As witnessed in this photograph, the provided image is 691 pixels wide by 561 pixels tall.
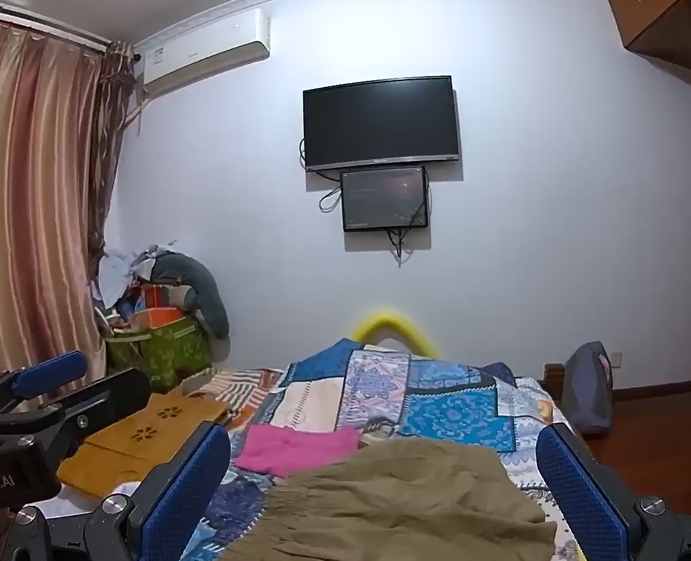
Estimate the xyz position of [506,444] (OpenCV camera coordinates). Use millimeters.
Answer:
(301, 304, 588)

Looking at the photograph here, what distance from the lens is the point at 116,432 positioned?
2.682 feet

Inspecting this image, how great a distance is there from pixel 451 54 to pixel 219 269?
1.68 m

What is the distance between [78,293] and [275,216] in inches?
45.14

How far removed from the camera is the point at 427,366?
98.0cm

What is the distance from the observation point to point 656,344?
1483 mm

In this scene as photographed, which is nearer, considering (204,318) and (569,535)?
(569,535)

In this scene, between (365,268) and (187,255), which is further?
(187,255)

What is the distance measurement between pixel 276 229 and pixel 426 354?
98.8 cm

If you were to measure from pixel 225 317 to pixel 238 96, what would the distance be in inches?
48.92

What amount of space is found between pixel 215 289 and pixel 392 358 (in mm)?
1201

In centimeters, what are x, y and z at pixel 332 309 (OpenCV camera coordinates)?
(-6.5, 14.5, 184.9)

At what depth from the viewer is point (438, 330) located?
5.742 feet

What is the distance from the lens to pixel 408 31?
159.1 centimetres

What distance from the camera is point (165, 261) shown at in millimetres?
1785

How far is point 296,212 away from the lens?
6.022 feet

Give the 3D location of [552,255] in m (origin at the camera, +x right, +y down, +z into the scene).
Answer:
(0.999, -0.145, 1.583)

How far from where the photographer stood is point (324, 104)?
5.488 feet

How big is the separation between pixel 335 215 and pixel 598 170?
137.1 centimetres

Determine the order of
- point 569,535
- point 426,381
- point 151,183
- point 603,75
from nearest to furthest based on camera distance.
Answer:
point 569,535
point 426,381
point 603,75
point 151,183

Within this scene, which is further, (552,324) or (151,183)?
(151,183)

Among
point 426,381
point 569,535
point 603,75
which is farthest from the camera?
point 603,75

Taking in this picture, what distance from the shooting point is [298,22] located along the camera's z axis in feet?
5.59
